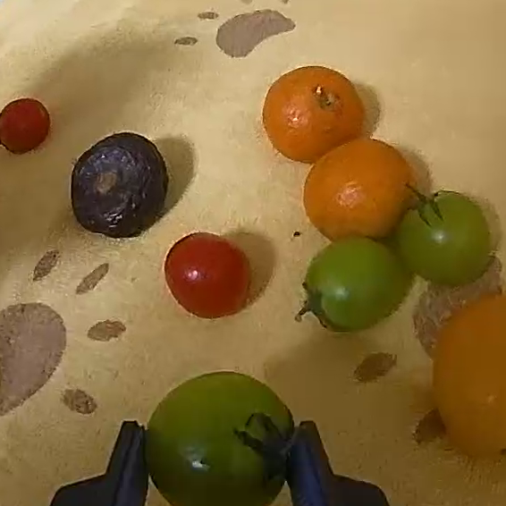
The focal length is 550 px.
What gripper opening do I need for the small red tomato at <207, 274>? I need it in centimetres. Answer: 2.7 centimetres
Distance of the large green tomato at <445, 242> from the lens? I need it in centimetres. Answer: The large green tomato at <445, 242> sits about 14.9 centimetres away.
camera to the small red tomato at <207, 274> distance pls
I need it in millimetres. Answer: It's roughly 168 millimetres from the lens.
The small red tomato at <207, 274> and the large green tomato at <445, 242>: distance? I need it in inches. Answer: Close to 2.8 inches.
